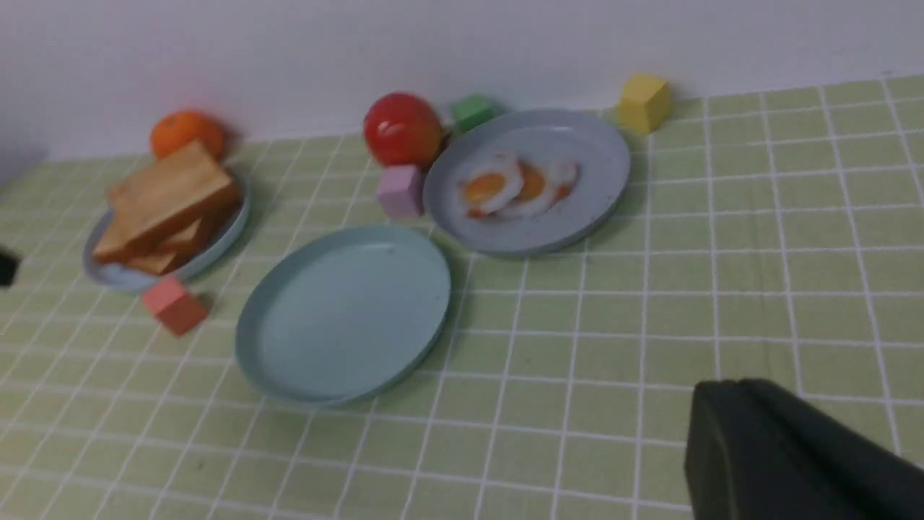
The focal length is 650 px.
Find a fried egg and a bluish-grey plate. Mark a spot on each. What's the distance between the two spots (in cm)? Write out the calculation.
Fried egg: at (492, 185), depth ≈ 59.1 cm
Bluish-grey plate: at (344, 308), depth ≈ 55.5 cm
Gap in the image plane ≈ 16.7 cm
Depth gap = 59.1 - 55.5 = 3.6 cm
Straight-line distance = √(gap in the image plane² + depth gap²) = √(16.7² + 3.6²) = 17.1 cm
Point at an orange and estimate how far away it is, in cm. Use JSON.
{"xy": [188, 125], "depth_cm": 73.1}
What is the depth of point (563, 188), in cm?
57.7
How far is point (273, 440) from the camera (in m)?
0.492
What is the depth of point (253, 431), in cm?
50.2
